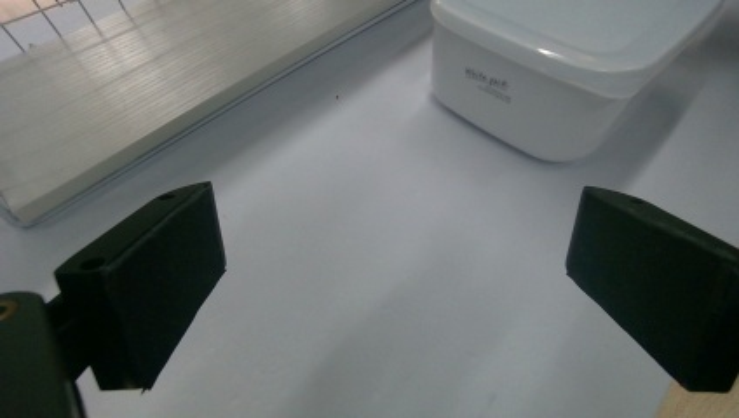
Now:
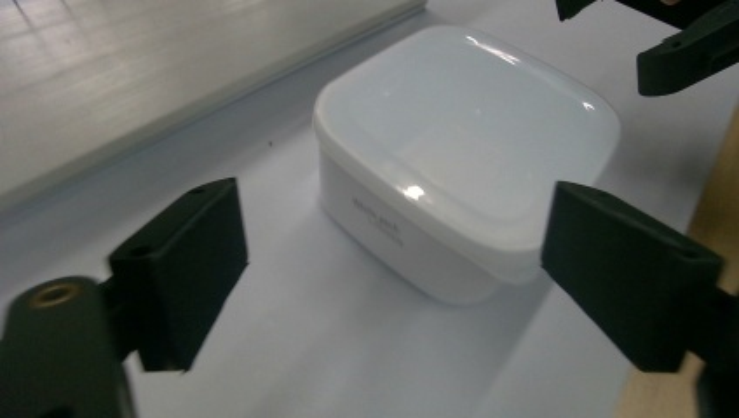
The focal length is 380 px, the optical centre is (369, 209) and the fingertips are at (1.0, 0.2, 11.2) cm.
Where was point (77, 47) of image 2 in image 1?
[138, 49]
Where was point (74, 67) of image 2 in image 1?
[135, 66]
